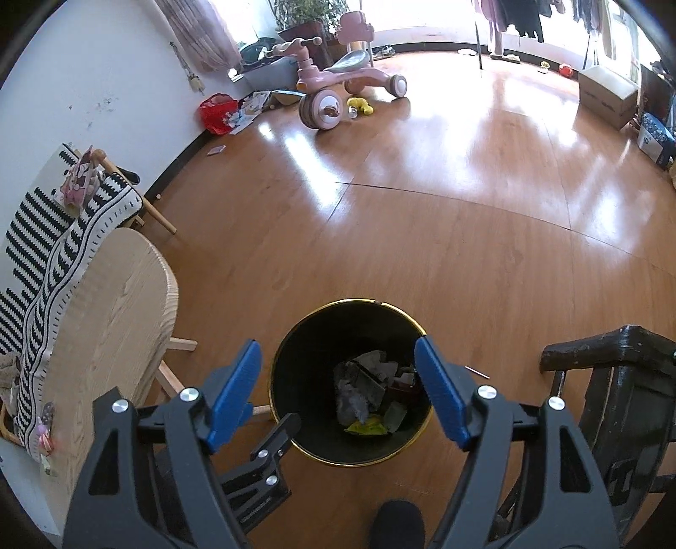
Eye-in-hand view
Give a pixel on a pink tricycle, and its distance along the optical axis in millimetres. (324, 79), 974 mm
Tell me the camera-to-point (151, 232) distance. 1298 mm
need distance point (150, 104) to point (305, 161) 1476 mm
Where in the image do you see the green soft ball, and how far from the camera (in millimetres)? No green soft ball in view, so I can't say.
